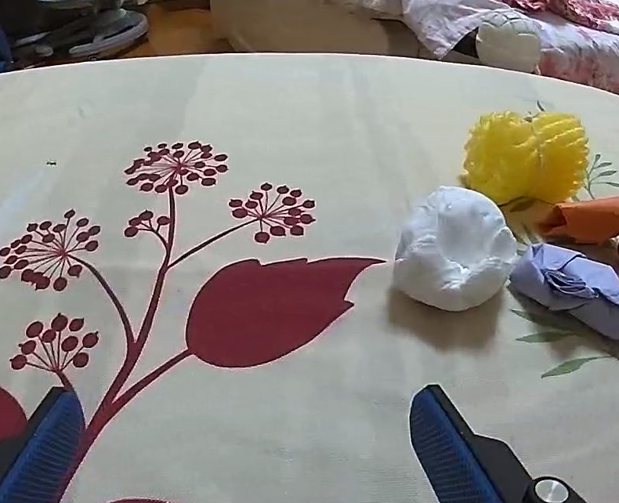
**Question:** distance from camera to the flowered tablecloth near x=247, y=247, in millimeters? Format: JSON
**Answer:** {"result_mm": 209}

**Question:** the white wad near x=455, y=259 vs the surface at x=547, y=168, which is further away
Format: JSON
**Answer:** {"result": "surface at x=547, y=168"}

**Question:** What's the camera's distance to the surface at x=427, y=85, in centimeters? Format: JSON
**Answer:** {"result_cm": 35.0}

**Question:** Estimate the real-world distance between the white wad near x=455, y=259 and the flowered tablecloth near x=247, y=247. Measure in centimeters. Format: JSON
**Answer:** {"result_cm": 8.8}

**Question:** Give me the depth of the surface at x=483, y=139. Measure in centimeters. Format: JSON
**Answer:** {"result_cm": 22.2}

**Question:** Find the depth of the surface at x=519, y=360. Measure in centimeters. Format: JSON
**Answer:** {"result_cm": 17.5}

